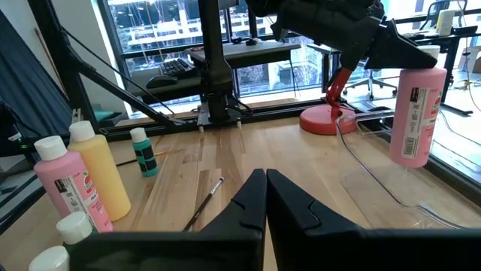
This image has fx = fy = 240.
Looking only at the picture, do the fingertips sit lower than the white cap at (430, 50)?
yes
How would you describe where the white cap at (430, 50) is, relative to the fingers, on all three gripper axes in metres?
right: 0.214; up: 0.049; forward: 0.215
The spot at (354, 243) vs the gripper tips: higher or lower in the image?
lower
